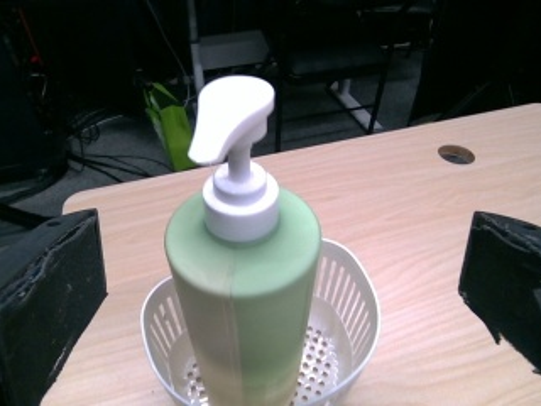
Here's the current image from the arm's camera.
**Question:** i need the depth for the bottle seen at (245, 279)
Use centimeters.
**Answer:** 13.8 cm

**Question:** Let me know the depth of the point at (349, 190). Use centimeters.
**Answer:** 49.0 cm

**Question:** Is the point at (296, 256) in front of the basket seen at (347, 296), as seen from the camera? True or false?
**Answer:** true

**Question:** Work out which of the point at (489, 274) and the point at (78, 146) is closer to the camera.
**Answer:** the point at (489, 274)

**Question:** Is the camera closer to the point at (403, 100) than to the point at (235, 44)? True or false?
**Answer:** false

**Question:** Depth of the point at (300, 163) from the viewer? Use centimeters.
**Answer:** 53.4 cm

